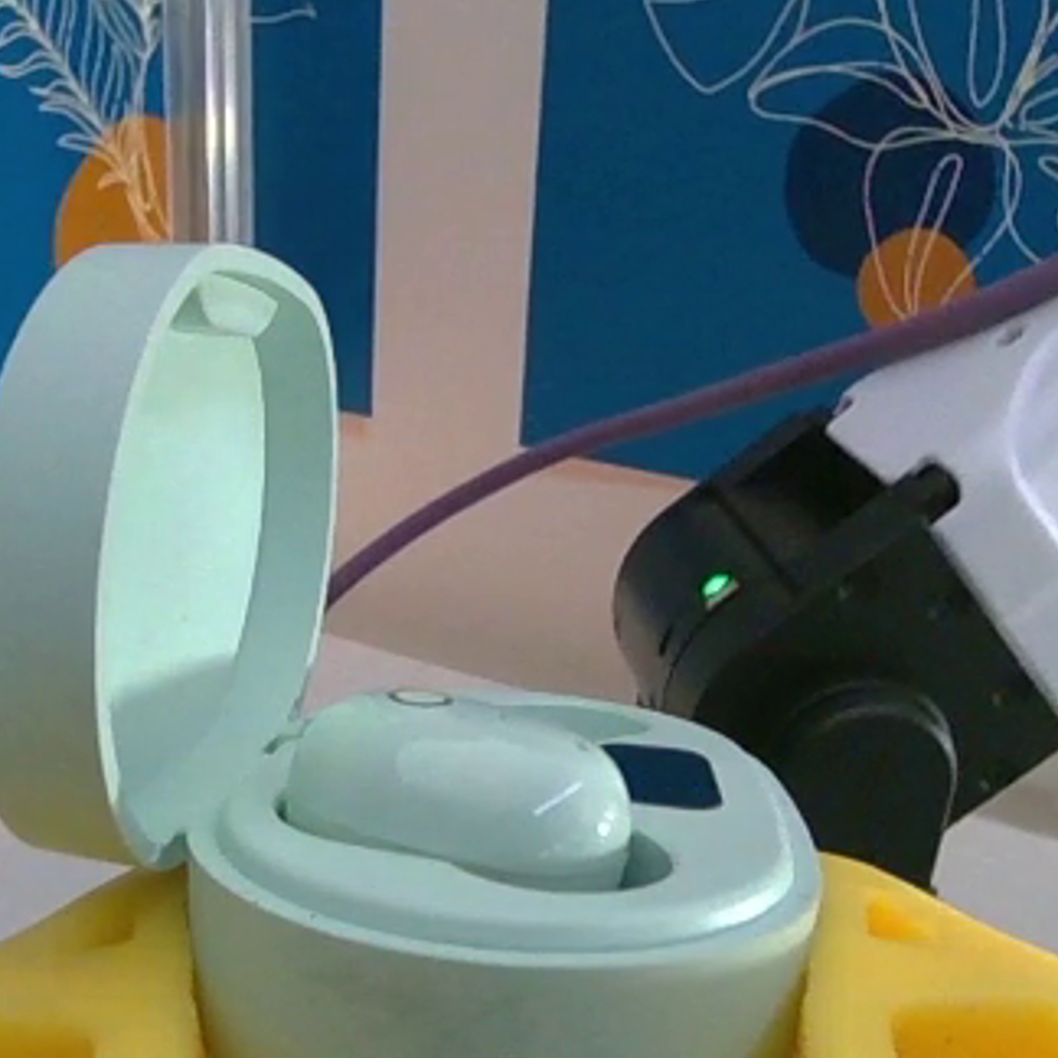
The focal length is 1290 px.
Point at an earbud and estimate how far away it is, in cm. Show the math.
Location: (491, 788)
Edge pixels: (299, 744), (632, 826)
Span in pixels = sqrt((632 - 299)^2 + (826 - 744)^2) = 343 px
True span: about 2.2 cm
Distance from the camera = focal length * true span / span in pixels = 1290 * 2.2 / 343 = 8.3 cm
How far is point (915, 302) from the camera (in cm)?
69.3
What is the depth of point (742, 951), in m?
0.069
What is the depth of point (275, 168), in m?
0.859
